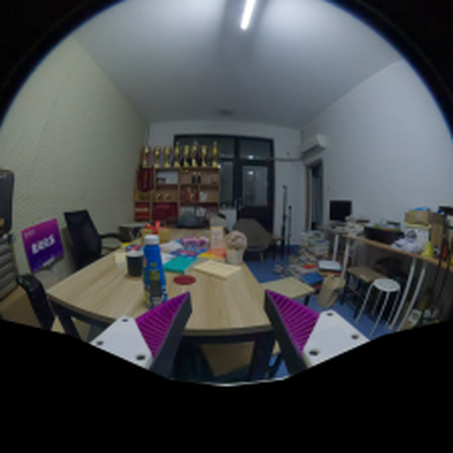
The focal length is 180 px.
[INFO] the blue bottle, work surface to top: 20.2 centimetres
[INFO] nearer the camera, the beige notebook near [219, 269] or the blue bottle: the blue bottle
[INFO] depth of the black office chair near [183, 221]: 278.4 centimetres
